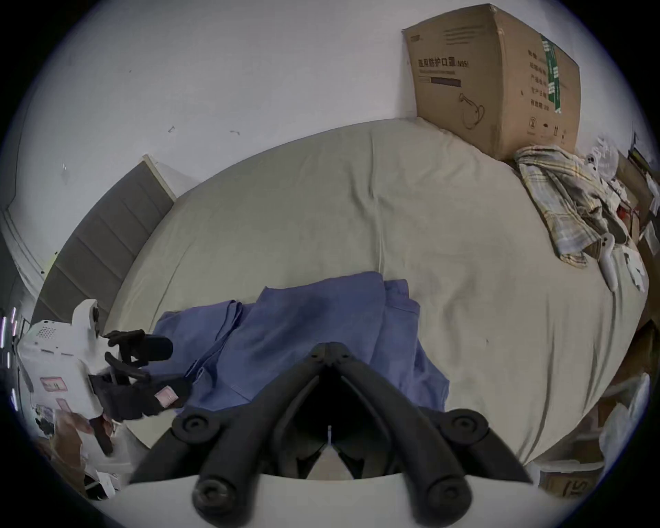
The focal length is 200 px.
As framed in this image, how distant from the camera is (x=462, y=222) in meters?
0.269

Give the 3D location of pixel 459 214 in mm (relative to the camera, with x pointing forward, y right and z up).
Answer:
(281, 223, 86)

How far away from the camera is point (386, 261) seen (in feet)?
0.857

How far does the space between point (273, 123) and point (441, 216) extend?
2.960 ft

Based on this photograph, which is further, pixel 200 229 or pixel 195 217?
pixel 195 217

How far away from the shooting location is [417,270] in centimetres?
24.0

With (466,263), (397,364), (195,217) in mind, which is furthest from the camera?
(195,217)

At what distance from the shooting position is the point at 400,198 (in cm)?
34.0

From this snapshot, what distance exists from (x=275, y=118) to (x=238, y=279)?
0.857 metres

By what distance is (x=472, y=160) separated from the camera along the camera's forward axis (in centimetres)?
38.5

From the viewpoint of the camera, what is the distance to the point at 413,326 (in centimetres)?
18.6

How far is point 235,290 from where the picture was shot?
30.2cm

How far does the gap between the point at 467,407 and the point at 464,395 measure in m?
0.014

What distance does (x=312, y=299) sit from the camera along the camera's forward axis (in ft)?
0.803

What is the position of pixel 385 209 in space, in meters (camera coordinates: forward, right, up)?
(0.329, 0.099, 0.098)

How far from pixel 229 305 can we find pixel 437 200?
396mm

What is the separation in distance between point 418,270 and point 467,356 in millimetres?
126

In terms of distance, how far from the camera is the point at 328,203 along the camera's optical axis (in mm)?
384

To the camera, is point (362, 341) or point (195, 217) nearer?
point (362, 341)

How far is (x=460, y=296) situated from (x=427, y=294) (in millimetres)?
43

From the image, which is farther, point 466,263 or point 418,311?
point 466,263

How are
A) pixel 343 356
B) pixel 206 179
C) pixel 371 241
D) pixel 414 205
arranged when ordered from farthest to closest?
1. pixel 206 179
2. pixel 414 205
3. pixel 371 241
4. pixel 343 356

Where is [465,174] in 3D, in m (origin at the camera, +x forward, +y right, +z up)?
(0.349, 0.312, 0.207)
